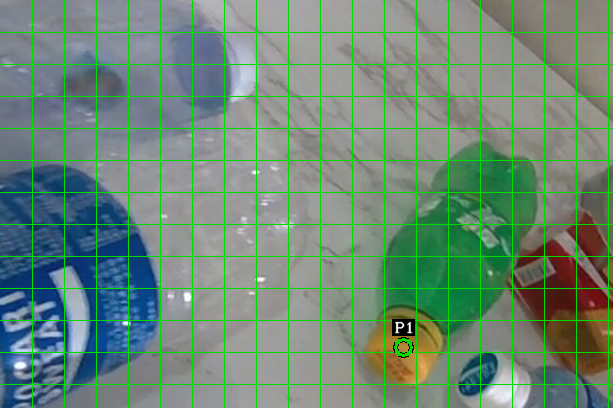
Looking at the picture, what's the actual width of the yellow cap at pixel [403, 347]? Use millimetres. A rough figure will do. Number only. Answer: 28
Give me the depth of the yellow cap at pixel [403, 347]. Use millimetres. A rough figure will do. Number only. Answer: 279
